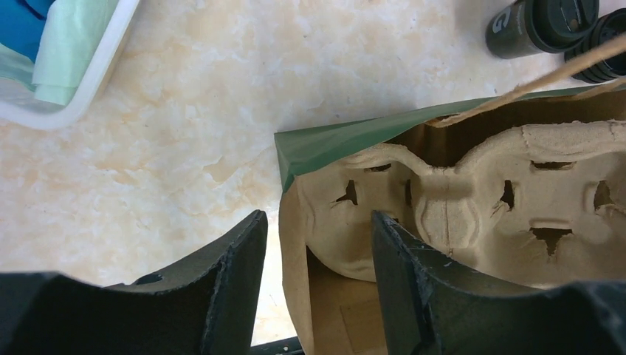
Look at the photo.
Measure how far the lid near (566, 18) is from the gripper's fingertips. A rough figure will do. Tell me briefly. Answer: The distance separating the lid near (566, 18) from the fingertips is 0.40 metres.
